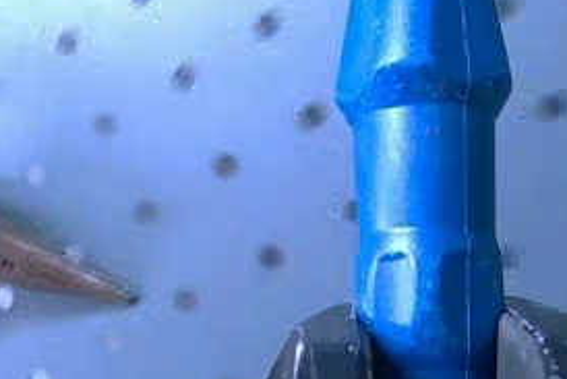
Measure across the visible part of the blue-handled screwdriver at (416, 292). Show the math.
True size ≈ 1.7 cm
Opposite edges: (357, 291), (502, 294)
Apparent size = √((502 - 357)² + (294 - 291)²) = 145 px
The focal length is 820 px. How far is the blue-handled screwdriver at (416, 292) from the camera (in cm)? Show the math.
Distance = focal length · true size / apparent size = 820 · 1.7 / 145 = 9.6 cm
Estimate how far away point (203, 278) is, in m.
0.21
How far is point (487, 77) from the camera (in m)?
0.10
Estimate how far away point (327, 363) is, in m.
0.08
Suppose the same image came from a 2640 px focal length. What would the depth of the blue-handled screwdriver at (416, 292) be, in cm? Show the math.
Distance = focal length · true size / apparent size = 2640 · 1.7 / 145 = 31.0 cm
